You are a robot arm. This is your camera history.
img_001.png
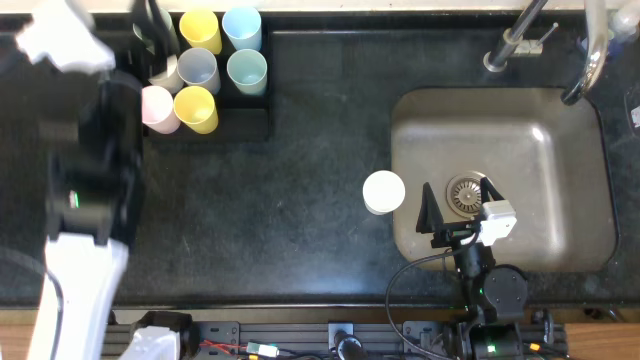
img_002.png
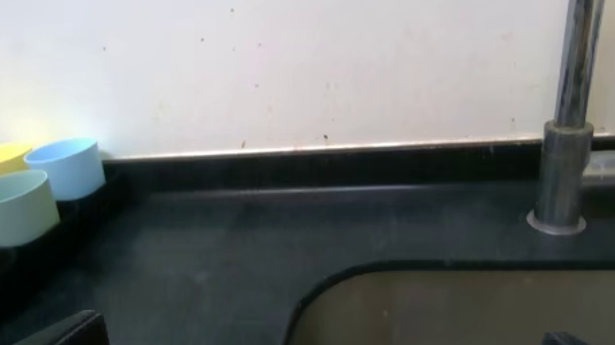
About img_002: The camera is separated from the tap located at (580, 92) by 34.8 cm.
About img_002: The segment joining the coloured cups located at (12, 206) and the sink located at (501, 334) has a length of 42.5 cm.
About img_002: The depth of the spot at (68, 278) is 41.9 cm.
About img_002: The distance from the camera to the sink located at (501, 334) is 31.8 cm.
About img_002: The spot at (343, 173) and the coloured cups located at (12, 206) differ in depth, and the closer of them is the coloured cups located at (12, 206).
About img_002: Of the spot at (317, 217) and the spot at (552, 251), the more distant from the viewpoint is the spot at (317, 217).
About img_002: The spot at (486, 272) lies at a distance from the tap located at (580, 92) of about 16.5 cm.
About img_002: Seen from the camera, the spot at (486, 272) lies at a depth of 32.7 cm.
